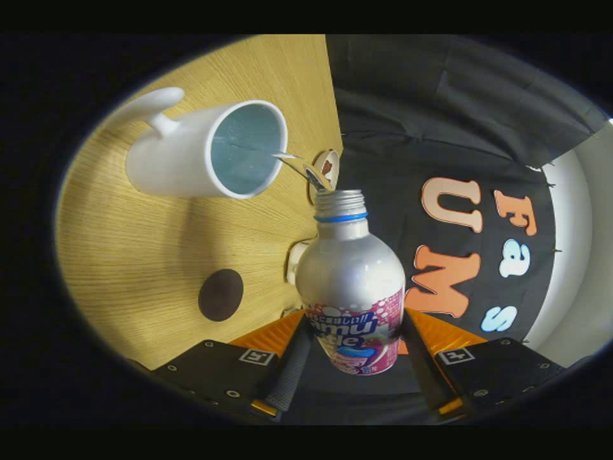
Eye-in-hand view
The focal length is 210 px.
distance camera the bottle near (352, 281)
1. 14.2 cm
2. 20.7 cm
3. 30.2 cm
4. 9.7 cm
4

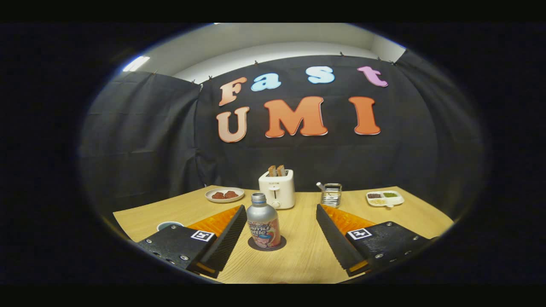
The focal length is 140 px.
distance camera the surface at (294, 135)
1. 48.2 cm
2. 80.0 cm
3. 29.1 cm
2

